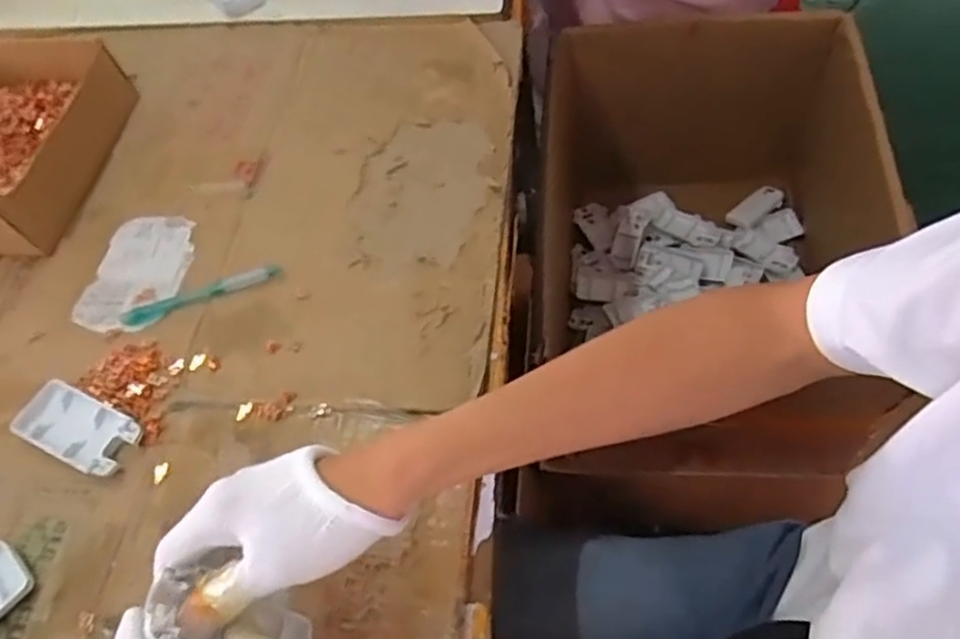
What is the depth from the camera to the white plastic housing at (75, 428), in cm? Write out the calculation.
Opposite edges: (18, 412), (119, 468)
Real size across the view ≈ 8.6 cm
Size in the image = √((119 − 18)² + (468 − 412)²) = 115 px
Focal length ≈ 720 px
Depth = focal length × real size / size in the image = 720 × 8.6 / 115 = 53.8 cm
